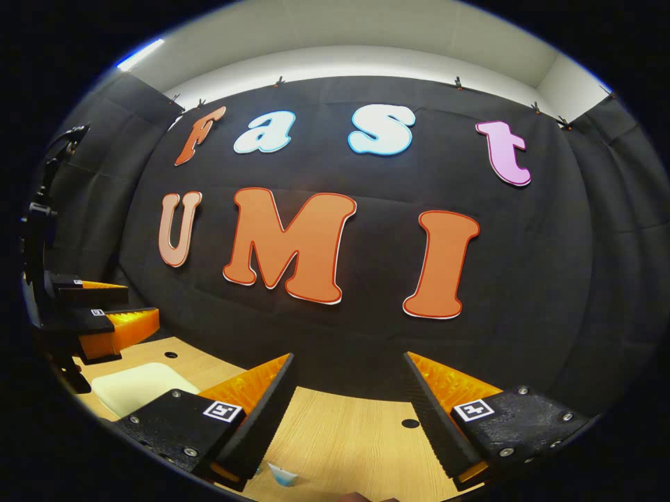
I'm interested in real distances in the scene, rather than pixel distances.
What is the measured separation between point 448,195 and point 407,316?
1.212 feet

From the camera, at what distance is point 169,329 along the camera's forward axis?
68.7cm

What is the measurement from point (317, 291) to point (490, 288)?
1.483ft

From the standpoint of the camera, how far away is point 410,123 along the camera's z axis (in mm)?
555

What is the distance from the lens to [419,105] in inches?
21.93

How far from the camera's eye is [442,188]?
0.517 m

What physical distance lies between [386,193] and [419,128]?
28.3 centimetres

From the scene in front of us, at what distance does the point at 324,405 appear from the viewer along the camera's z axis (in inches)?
20.38

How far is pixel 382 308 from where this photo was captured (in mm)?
521

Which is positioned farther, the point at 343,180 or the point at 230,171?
the point at 230,171

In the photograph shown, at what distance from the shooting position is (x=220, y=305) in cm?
61.7

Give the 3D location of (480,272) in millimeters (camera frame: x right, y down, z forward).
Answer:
(369, 61, 479)

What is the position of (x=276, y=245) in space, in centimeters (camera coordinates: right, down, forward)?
(-15.5, -1.6, 58.0)

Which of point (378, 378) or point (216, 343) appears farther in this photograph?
point (216, 343)

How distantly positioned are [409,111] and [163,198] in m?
1.016

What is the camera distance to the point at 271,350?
0.590 metres

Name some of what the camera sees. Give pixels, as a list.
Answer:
- blue-capped bottle [282,475]

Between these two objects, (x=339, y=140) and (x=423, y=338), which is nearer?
(x=423, y=338)
